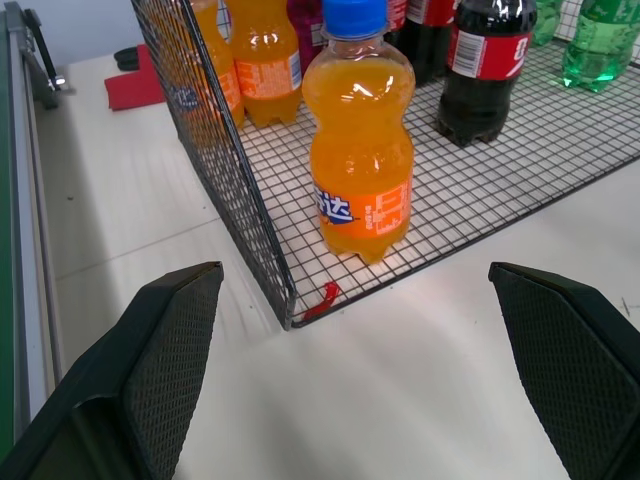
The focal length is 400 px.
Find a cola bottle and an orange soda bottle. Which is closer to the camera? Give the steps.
Cola bottle: at (492, 30), depth ≈ 29.0 cm
Orange soda bottle: at (358, 85), depth ≈ 19.4 cm
Depths: 19.4 < 29.0
Closer to the camera: orange soda bottle
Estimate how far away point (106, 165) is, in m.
0.38
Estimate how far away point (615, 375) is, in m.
0.06
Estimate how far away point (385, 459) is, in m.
0.19
